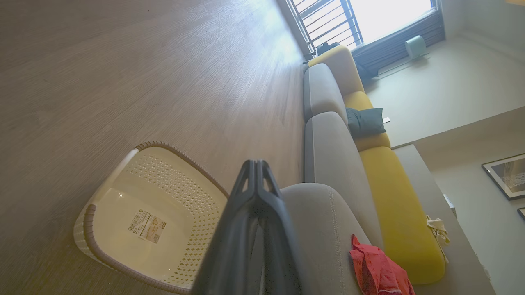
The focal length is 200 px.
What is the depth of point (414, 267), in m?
1.16
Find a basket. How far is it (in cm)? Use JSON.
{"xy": [150, 215], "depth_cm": 47.6}
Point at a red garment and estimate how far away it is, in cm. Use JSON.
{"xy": [382, 275], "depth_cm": 50.2}
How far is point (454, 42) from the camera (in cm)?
260.9
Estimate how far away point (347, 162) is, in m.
1.25
